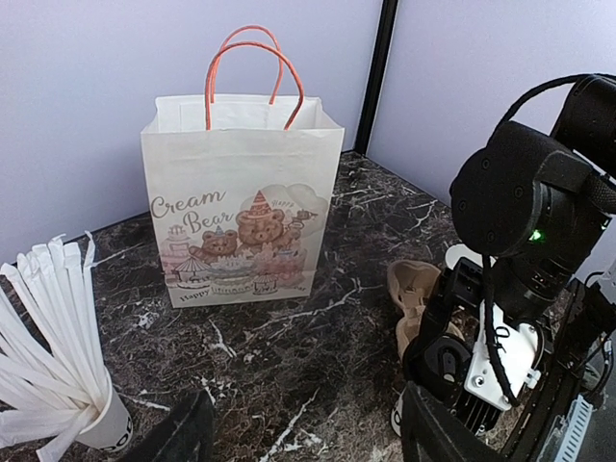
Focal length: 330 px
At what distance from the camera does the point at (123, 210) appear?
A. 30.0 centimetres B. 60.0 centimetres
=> B
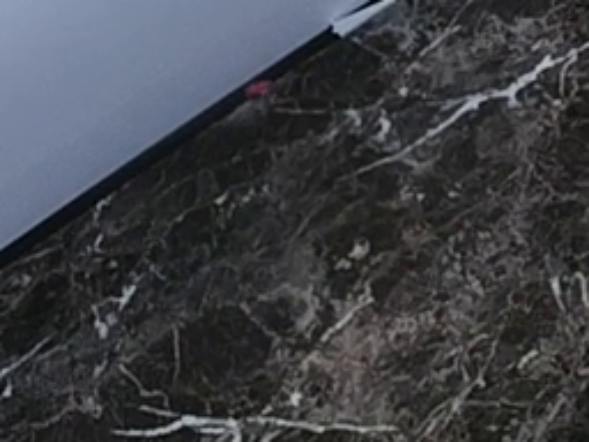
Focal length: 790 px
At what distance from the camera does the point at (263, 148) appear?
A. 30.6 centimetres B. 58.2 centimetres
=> B
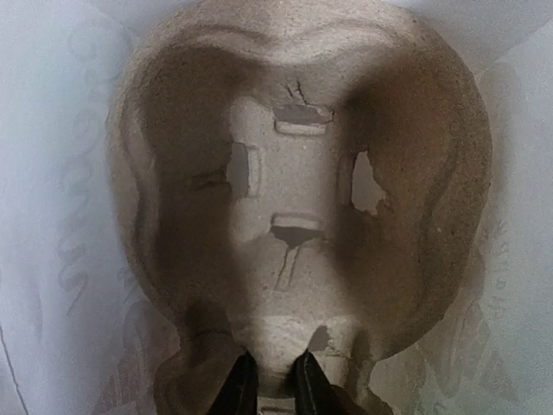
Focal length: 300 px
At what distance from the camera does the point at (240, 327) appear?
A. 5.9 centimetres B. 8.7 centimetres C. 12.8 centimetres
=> B
